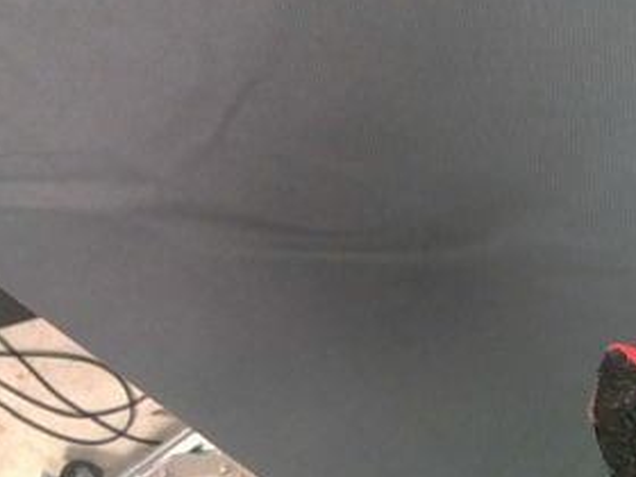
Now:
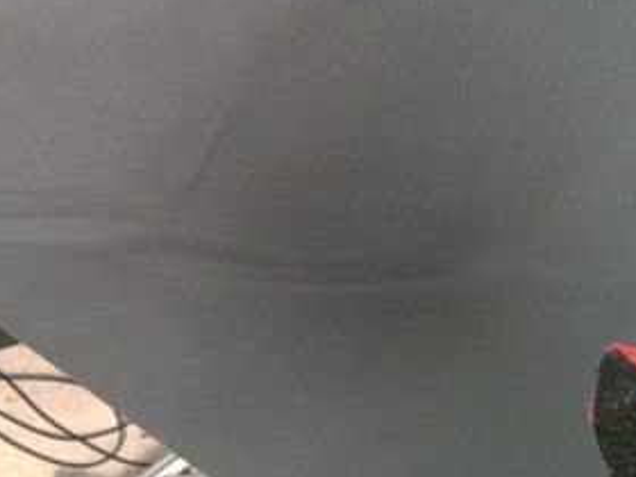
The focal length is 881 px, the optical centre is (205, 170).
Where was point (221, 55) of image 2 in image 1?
[241, 12]
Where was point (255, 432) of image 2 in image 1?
[271, 405]
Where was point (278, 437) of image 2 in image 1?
[295, 410]
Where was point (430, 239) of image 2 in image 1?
[456, 206]
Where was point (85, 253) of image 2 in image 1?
[98, 218]
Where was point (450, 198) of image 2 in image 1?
[478, 164]
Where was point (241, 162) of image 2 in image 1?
[261, 124]
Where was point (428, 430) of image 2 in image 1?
[450, 405]
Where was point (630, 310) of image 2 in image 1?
out of view
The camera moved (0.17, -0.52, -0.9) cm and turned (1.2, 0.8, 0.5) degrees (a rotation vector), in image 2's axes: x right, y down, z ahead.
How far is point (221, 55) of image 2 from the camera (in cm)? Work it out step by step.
Match in image 1: (241, 12)
Lens distortion: small
With the camera's turn undone = (241, 12) rotated by (-1.2, -0.8, -0.5) degrees = (227, 31)
Disparity in y = 31 - 55 = -24 px
Pixels from centre = 31 - 170 = -139 px
Depth = (focal length * move down - pixels from centre * move ahead) / disparity = (881 * (-0.52) - (-139) * (-0.9)) / (-24) = (-458.12 - 125.1) / (-24) = -583.22 / (-24) = 24.3 cm
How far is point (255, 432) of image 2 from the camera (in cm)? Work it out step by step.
Match in image 1: (271, 405)
Lens distortion: small
With the camera's turn undone = (271, 405) rotated by (-1.2, -0.8, -0.5) degrees = (261, 424)
Disparity in y = 424 - 432 = -8 px, too small to triangulate
Depth ~ 28.2 cm
